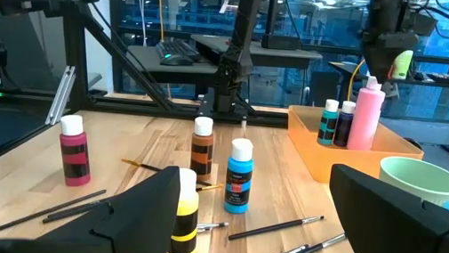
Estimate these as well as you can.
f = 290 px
**If the robot turns its camera a little to the left, does the green cup near (410, 174) move toward the middle of the view?**
No.

**To slide the green cup near (410, 174) away from the centre of the photo, which side of it should I push, right or left?**
Left.

